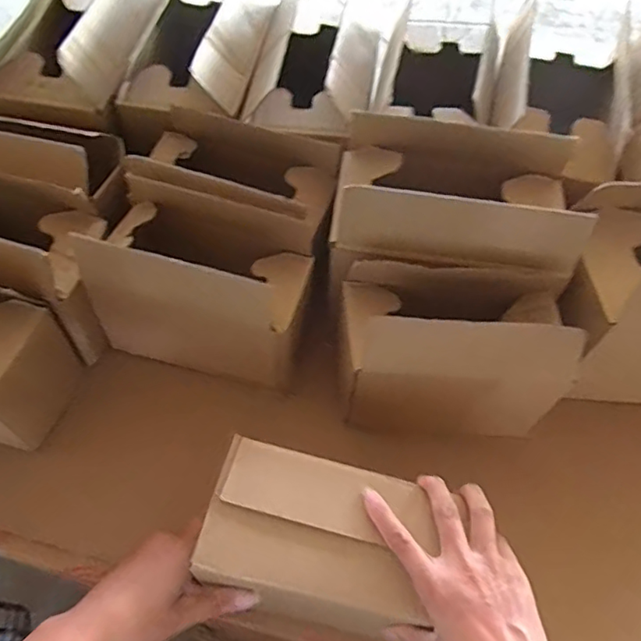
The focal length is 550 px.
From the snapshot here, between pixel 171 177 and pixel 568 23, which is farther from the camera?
pixel 568 23

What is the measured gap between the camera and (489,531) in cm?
38.4

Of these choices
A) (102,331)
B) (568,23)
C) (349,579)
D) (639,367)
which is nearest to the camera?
(349,579)

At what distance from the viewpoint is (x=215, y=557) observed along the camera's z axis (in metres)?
0.396

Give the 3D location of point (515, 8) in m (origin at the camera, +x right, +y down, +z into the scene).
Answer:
(0.855, -1.370, 2.418)

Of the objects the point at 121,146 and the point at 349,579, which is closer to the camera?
the point at 349,579

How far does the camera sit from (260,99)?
0.578m

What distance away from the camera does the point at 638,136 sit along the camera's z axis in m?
0.563

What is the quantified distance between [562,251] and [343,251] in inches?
7.80

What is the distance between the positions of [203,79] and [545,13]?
2364 millimetres

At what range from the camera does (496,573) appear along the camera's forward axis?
365 mm

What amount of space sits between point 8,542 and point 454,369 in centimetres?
44.2

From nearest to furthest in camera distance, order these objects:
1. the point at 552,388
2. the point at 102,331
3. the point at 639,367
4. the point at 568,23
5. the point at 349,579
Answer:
the point at 349,579 < the point at 552,388 < the point at 102,331 < the point at 639,367 < the point at 568,23

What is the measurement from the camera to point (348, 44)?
60.9 centimetres

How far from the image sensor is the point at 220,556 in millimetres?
397

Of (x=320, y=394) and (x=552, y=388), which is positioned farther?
(x=320, y=394)

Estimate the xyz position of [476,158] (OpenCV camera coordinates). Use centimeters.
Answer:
(15.5, -16.1, 54.7)

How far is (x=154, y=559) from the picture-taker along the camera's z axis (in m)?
0.405

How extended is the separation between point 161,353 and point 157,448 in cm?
14.3

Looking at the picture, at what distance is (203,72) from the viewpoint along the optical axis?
0.576 meters

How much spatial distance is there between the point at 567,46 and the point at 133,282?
7.912 feet

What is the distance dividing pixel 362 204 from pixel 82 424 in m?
0.425

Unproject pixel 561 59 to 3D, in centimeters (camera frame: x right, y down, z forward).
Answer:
(28.9, -31.3, 66.1)
